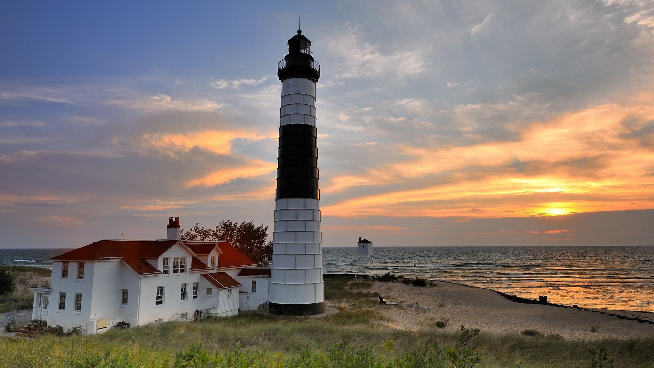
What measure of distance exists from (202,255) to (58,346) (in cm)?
1942

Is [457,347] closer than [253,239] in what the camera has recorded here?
Yes

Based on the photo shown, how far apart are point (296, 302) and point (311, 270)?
2.44m

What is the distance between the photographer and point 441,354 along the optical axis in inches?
262

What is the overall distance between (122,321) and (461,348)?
65.8 feet

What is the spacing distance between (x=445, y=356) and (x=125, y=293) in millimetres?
22022

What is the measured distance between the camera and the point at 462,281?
6481cm

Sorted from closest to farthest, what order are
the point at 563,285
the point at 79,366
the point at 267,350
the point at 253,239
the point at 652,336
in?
the point at 79,366 → the point at 267,350 → the point at 652,336 → the point at 253,239 → the point at 563,285

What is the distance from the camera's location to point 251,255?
4516 cm

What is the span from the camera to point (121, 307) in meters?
22.0

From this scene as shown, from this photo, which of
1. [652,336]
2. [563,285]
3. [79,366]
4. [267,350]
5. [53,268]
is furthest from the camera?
[563,285]

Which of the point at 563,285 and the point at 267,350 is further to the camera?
the point at 563,285

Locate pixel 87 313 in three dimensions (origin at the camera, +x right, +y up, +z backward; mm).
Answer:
(-13363, -7257, -20688)

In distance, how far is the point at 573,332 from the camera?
27297 mm

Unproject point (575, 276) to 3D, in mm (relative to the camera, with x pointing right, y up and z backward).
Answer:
(49151, -18318, -73375)

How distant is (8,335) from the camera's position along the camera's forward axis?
2000cm

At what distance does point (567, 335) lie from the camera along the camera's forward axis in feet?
84.4

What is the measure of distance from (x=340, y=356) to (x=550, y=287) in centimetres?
6370

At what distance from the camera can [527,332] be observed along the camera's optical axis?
25.0 m

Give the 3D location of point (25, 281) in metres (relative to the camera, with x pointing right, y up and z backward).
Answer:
(-35.71, -11.61, -43.91)

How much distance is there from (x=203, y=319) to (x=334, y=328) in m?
11.6

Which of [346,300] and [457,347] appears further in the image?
[346,300]

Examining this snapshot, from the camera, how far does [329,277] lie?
66.8 metres
